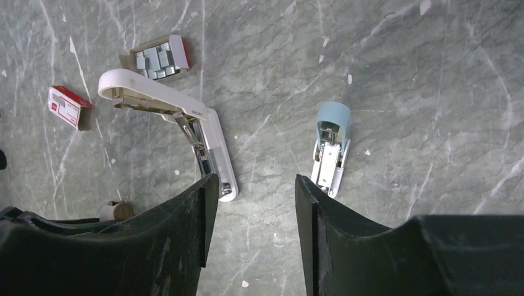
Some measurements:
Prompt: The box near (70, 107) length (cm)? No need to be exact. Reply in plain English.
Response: About 7 cm.

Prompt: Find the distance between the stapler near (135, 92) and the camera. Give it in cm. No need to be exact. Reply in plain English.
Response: Maybe 20 cm.

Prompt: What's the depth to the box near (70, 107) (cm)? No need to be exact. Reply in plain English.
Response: Depth: 36 cm.

